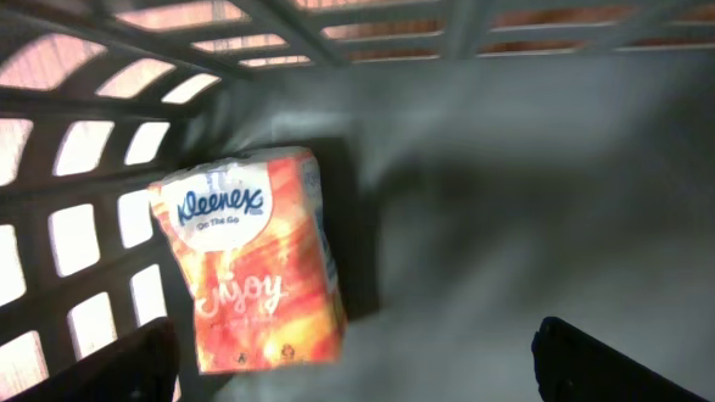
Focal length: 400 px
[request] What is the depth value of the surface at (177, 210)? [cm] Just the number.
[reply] 12.7
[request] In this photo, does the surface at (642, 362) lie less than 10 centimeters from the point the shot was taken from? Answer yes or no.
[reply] no
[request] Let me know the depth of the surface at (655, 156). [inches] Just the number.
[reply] 5.1
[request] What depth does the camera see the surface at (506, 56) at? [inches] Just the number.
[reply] 4.8
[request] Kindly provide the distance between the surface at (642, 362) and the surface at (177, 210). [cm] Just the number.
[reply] 17.5
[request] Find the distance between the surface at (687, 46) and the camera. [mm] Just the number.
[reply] 113
